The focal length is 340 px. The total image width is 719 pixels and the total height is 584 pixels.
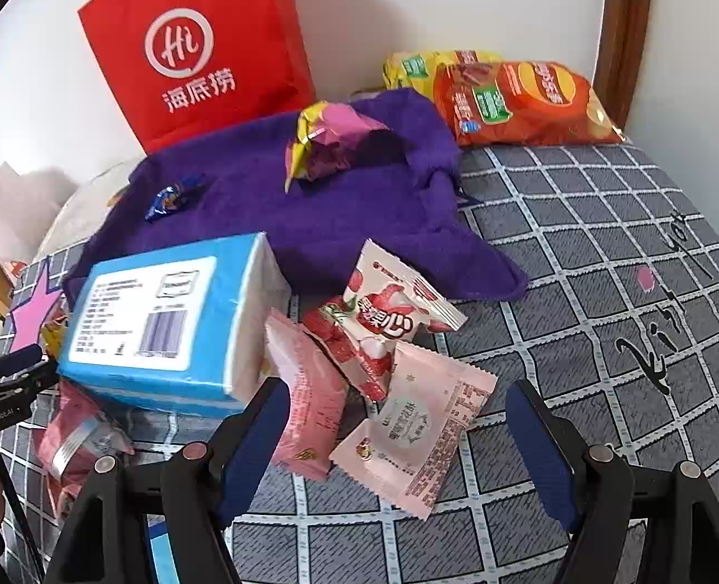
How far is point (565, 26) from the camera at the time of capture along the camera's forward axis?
321mm

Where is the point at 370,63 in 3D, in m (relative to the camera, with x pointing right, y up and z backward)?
(0.006, 0.318, -0.396)

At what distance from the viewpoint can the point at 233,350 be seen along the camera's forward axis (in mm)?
137

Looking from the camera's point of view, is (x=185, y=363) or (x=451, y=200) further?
(x=451, y=200)

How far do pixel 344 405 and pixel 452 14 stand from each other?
0.48 metres

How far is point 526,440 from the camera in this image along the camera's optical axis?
0.269ft

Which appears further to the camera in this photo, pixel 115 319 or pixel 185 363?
pixel 115 319

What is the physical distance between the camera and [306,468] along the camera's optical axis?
142 millimetres

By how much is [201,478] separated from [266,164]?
1.008 ft

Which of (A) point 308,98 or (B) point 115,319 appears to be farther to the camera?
(A) point 308,98

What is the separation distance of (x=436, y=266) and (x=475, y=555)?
15.1 cm

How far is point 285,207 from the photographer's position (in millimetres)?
270

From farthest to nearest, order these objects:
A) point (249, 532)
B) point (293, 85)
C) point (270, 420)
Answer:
1. point (293, 85)
2. point (249, 532)
3. point (270, 420)

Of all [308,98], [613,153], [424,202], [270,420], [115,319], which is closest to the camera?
[270,420]

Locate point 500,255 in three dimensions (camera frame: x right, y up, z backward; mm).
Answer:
(83, 22, -189)

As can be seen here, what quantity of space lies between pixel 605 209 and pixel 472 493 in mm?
236

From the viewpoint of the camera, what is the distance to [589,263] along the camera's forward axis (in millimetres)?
188

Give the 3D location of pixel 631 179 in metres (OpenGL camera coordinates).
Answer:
(0.255, 0.110, -0.234)

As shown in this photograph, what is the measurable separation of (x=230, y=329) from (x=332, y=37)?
41.7cm

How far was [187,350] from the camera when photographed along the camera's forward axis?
0.458ft

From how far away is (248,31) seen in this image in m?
0.25

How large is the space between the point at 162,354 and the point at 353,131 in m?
0.19

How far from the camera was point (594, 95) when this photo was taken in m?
0.24
